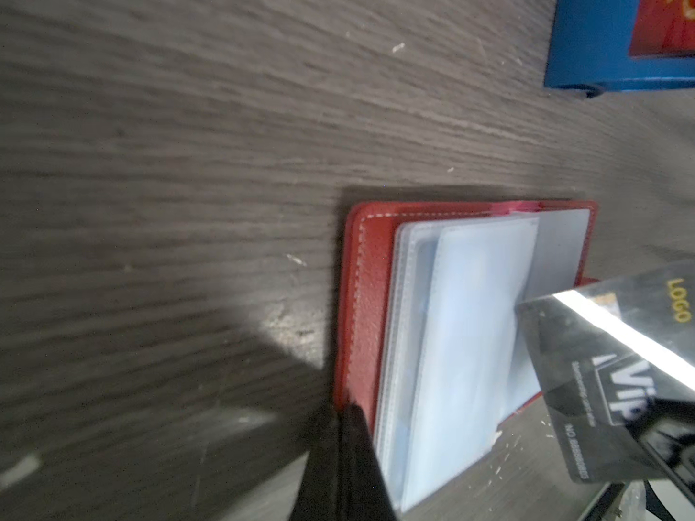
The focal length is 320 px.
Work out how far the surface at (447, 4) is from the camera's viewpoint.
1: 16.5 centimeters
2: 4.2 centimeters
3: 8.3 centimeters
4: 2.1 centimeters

3: 8.3 centimeters

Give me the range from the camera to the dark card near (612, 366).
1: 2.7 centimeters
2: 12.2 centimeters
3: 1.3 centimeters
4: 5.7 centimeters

2: 12.2 centimeters

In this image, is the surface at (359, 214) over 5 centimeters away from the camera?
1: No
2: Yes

2: Yes

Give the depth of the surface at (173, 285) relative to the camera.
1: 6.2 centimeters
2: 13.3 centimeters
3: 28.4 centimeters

1: 6.2 centimeters

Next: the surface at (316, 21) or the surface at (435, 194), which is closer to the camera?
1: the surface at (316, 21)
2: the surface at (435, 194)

1: the surface at (316, 21)

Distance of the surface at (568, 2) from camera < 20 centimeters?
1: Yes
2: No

1: Yes

